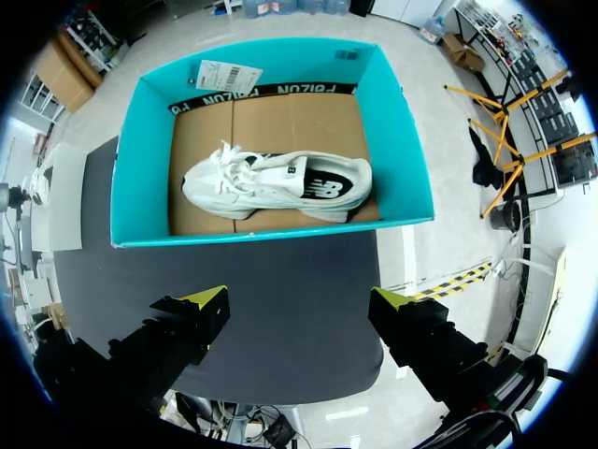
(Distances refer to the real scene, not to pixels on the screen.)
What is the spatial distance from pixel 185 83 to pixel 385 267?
4.086 ft

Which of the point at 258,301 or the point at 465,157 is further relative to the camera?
the point at 465,157

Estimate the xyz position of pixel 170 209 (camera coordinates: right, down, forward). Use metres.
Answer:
(-0.250, -0.022, 0.321)

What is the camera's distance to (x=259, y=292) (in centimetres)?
32.5

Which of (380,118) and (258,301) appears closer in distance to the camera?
(380,118)

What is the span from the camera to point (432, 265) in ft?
3.686

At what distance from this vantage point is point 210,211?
0.961ft

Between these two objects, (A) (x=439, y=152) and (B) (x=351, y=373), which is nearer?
(B) (x=351, y=373)

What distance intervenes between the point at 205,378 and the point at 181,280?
24.8 cm

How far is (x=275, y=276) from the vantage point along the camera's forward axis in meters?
0.328

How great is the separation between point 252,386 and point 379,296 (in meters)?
0.416

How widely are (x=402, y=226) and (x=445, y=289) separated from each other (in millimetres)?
642

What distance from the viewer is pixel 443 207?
1152 mm

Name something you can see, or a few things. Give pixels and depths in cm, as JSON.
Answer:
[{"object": "paper tag", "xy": [226, 76], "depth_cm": 26.0}]

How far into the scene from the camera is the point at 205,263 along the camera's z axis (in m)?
0.325

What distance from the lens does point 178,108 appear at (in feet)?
1.034

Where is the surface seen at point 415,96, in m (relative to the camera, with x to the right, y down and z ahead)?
(0.961, -1.038, 1.213)

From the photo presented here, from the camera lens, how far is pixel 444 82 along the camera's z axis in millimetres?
1240
